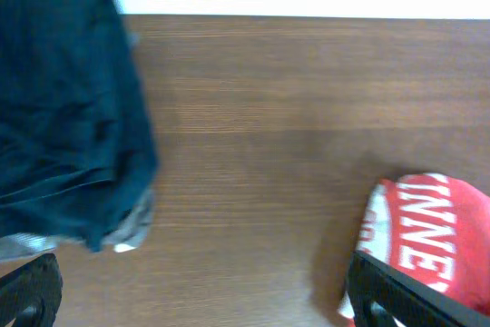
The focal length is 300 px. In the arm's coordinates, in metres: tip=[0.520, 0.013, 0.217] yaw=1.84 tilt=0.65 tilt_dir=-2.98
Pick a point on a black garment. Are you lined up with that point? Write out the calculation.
Black garment: pixel (36, 158)
Going straight down, the gripper lands at: (187, 235)
Offset right in the image ≈ -0.127 m
Offset up in the image ≈ 0.064 m
Image right, in the arm's axes = (cos(yaw), sin(yaw)) = (cos(1.84), sin(1.84)) = (-0.266, 0.964)
Image up, in the arm's axes = (-sin(yaw), cos(yaw)) = (-0.964, -0.266)
Move = offset right × image right + offset up × image up = -0.127 × (-0.266, 0.964) + 0.064 × (-0.964, -0.266) = (-0.028, -0.139) m
Goal = tip + move = (0.520, 0.013) + (-0.028, -0.139) = (0.492, -0.126) m
Distance to move = √((-0.028)² + (-0.139)²) = 0.142 m
Lined up (within 0.02 m)? 0.142 ≥ 0.02, so no
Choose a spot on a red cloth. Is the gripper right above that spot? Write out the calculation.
Red cloth: pixel (427, 230)
Going straight down, the gripper lands at: (187, 235)
Offset right in the image ≈ 0.228 m
Offset up in the image ≈ 0.009 m
Image right, in the arm's axes = (cos(yaw), sin(yaw)) = (cos(1.84), sin(1.84)) = (-0.266, 0.964)
Image up, in the arm's axes = (-sin(yaw), cos(yaw)) = (-0.964, -0.266)
Move = offset right × image right + offset up × image up = 0.228 × (-0.266, 0.964) + 0.009 × (-0.964, -0.266) = (-0.069, 0.217) m
Goal = tip + move = (0.520, 0.013) + (-0.069, 0.217) = (0.451, 0.230) m
Distance to move = √((-0.069)² + 0.217²) = 0.228 m
Lined up (within 0.02 m)? 0.228 ≥ 0.02, so no
